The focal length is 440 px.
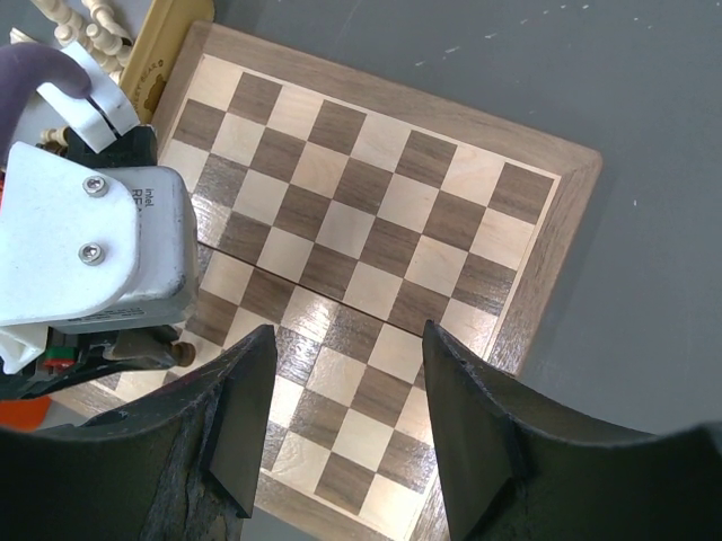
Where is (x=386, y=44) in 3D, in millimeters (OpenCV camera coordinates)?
(18, -162, 309)

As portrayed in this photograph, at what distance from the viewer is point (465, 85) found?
0.980 ft

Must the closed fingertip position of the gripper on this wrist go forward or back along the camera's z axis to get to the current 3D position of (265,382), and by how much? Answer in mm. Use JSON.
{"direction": "back", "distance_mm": 21}

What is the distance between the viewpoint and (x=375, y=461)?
0.272 m

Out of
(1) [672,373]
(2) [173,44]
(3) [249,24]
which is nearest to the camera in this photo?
(1) [672,373]

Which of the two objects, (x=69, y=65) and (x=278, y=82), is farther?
(x=278, y=82)

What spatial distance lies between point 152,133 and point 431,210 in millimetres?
179

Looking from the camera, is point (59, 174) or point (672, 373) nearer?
point (59, 174)

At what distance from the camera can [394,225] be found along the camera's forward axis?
0.907 feet

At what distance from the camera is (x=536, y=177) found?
26.5 cm

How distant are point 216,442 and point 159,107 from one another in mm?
290

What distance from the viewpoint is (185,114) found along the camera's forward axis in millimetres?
302

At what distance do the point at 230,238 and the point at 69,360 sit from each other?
156mm

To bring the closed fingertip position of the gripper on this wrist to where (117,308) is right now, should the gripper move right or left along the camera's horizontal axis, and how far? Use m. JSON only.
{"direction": "left", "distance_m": 0.062}

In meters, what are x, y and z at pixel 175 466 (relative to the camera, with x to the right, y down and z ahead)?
(-0.027, 0.028, 0.065)

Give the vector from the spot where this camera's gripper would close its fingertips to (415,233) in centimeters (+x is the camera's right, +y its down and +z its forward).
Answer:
(3.8, -4.5, 12.5)

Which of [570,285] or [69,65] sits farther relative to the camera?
[570,285]

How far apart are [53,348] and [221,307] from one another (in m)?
0.149

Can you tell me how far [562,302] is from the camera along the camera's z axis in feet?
0.926

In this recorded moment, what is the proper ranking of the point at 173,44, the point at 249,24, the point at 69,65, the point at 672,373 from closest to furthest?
1. the point at 69,65
2. the point at 672,373
3. the point at 173,44
4. the point at 249,24

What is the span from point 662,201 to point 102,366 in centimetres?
33.8

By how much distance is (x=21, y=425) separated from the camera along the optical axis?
31.7 centimetres

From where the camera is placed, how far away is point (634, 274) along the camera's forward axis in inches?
10.90

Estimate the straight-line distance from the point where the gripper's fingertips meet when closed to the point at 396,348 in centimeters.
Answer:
12.9

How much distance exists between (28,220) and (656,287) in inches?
12.43

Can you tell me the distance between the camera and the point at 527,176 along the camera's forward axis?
26.6cm

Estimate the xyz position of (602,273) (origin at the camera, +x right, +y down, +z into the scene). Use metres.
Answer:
(0.154, -0.001, 0.280)
